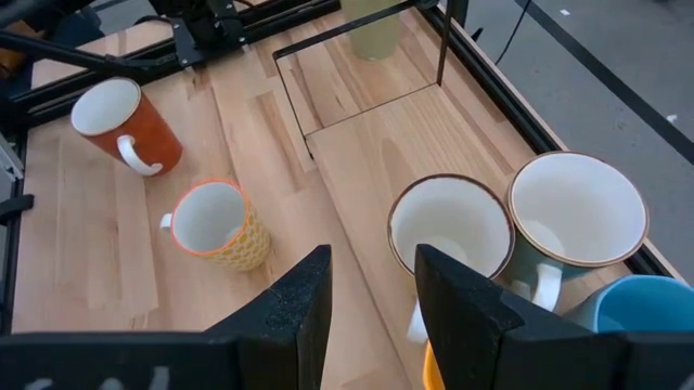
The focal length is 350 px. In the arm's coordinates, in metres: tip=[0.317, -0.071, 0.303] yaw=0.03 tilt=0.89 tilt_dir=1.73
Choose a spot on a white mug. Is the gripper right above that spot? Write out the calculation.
White mug: pixel (577, 211)
Where the gripper would land: (398, 354)
Gap right in the image ≈ 0.143 m
Gap up in the image ≈ 0.085 m
Image right, in the arm's axes = (cos(yaw), sin(yaw)) = (cos(0.03), sin(0.03)) = (1.000, 0.030)
Image up, in the arm's axes = (-sin(yaw), cos(yaw)) = (-0.030, 1.000)
Move = gap right × image right + gap up × image up = 0.143 × (1.000, 0.030) + 0.085 × (-0.030, 1.000) = (0.140, 0.089) m
Goal = tip + move = (0.317, -0.071) + (0.140, 0.089) = (0.457, 0.018) m
Length of the move = √(0.140² + 0.089²) = 0.166 m
Lined up (within 0.02 m)? 0.166 ≥ 0.02, so no
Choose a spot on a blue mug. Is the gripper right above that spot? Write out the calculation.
Blue mug: pixel (642, 317)
Where the gripper would land: (398, 354)
Gap right in the image ≈ 0.205 m
Gap up in the image ≈ 0.021 m
Image right, in the arm's axes = (cos(yaw), sin(yaw)) = (cos(0.03), sin(0.03)) = (1.000, 0.030)
Image up, in the arm's axes = (-sin(yaw), cos(yaw)) = (-0.030, 1.000)
Move = gap right × image right + gap up × image up = 0.205 × (1.000, 0.030) + 0.021 × (-0.030, 1.000) = (0.204, 0.027) m
Goal = tip + move = (0.317, -0.071) + (0.204, 0.027) = (0.521, -0.044) m
Length of the move = √(0.204² + 0.027²) = 0.206 m
Lined up (within 0.02 m)? 0.206 ≥ 0.02, so no
